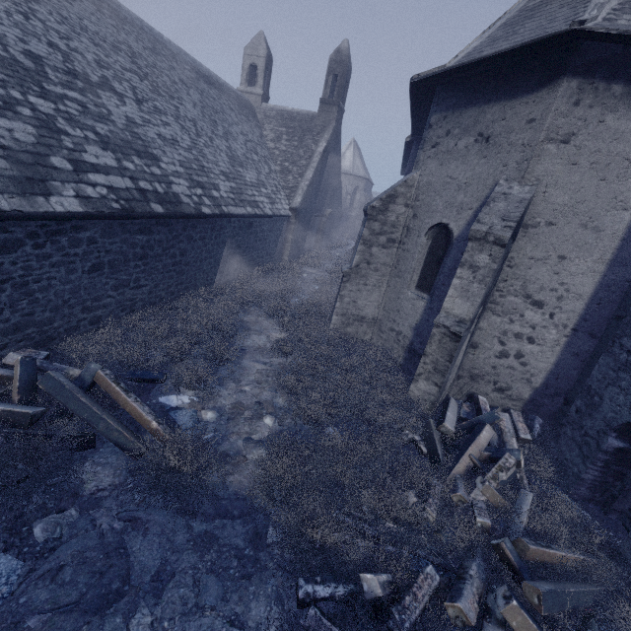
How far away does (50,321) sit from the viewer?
6.00 m

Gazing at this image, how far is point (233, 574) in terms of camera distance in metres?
3.47

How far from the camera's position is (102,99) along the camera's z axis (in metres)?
8.03

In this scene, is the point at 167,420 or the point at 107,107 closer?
the point at 167,420

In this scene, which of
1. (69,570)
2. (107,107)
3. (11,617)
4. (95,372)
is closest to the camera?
(11,617)

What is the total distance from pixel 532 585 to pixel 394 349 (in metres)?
6.09

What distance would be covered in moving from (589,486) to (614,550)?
3.59ft

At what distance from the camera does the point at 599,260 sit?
6.15 meters

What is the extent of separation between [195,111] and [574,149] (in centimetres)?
1286

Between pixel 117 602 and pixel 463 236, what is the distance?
819 cm

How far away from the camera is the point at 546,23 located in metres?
6.00

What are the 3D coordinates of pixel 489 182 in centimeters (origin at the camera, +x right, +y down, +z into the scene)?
(371, -283, 672)

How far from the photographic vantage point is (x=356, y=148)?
42781 millimetres

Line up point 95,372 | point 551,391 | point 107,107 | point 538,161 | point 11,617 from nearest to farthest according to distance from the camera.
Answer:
point 11,617
point 95,372
point 538,161
point 551,391
point 107,107

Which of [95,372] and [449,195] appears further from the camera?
[449,195]

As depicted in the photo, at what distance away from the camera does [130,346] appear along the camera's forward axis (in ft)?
22.4

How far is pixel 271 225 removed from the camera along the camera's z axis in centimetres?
1498

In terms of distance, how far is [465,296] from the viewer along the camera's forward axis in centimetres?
618

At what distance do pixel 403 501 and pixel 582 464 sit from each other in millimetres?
3649

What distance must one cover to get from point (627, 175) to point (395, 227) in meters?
4.65

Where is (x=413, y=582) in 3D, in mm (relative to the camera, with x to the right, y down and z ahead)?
(1069, 2906, 3438)

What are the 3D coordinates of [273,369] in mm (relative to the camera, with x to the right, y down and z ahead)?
(-983, 1261, 7402)

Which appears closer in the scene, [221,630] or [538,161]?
[221,630]
